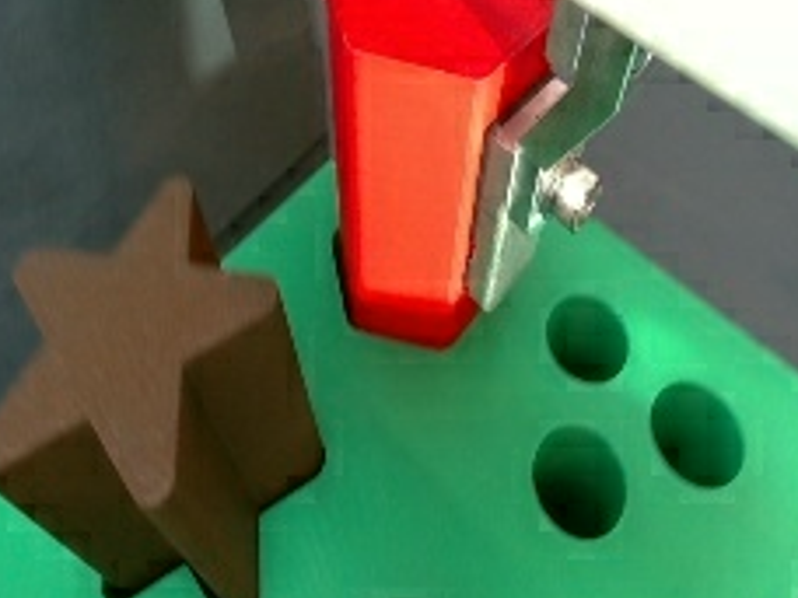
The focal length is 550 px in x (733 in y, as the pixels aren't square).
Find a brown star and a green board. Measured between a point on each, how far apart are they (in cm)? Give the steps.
Brown star: at (148, 389), depth ≈ 9.6 cm
Green board: at (649, 299), depth ≈ 15.6 cm
Difference in the image plane ≈ 11.7 cm
Depth difference = 15.6 − 9.6 = 6.0 cm
Total distance = √(difference in the image plane² + depth difference²) = √(11.7² + 6.0²) = 13.1 cm
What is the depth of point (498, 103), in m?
0.122
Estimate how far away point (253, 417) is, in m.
0.116
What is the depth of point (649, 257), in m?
0.225
